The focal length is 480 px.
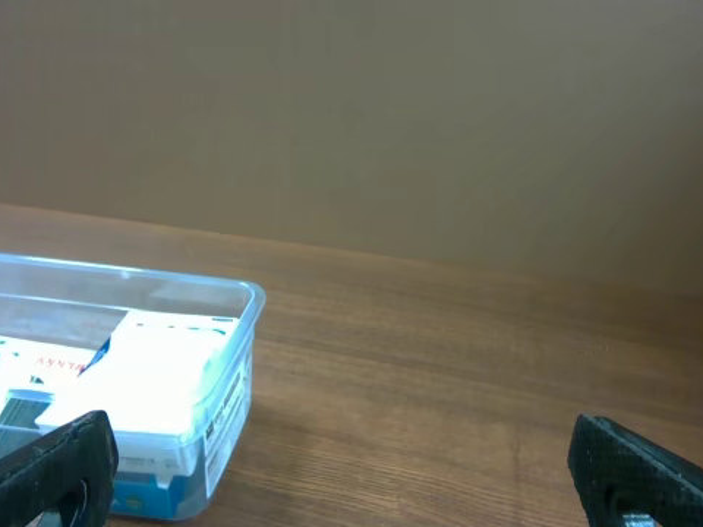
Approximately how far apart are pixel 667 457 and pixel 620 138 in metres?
0.55

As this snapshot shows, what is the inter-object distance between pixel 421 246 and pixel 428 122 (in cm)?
16.1

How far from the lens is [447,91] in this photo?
1.781 feet

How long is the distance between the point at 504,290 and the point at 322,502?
0.36 m

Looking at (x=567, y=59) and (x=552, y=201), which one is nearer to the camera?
(x=567, y=59)

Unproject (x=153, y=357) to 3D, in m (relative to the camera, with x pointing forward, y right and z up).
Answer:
(0.293, -0.122, -0.058)

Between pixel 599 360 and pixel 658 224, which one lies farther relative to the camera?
pixel 658 224

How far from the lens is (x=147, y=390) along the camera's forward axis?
0.27 meters

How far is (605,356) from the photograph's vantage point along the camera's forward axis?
0.46 meters

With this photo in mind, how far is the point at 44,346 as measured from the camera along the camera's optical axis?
1.204ft

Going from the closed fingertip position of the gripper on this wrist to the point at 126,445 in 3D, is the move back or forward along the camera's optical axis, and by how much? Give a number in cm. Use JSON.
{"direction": "forward", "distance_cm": 14.9}

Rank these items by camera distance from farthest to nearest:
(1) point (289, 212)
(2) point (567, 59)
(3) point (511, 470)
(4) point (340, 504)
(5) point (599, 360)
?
(1) point (289, 212) → (2) point (567, 59) → (5) point (599, 360) → (3) point (511, 470) → (4) point (340, 504)

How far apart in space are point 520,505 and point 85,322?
13.44 inches

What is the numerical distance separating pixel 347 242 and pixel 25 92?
482mm

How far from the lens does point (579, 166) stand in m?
0.55

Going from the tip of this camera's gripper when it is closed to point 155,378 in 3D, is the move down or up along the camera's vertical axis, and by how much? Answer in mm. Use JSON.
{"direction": "down", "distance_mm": 32}

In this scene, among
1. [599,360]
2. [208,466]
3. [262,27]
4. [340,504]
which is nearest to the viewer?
[208,466]

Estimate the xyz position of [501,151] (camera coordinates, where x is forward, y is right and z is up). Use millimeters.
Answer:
(560, 178, 133)

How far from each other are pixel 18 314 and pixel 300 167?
350 mm

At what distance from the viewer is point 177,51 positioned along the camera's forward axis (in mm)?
581

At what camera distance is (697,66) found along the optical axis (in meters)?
0.49

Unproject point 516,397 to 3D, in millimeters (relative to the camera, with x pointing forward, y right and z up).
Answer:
(396, 138, -112)

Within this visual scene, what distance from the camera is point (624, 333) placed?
1.643 ft

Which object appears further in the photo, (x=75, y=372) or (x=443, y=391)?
(x=443, y=391)

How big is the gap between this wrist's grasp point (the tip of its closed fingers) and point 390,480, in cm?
24.6

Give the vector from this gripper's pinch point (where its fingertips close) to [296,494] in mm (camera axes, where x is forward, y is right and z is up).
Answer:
(205, -35, -111)

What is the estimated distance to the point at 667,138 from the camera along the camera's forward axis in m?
0.52
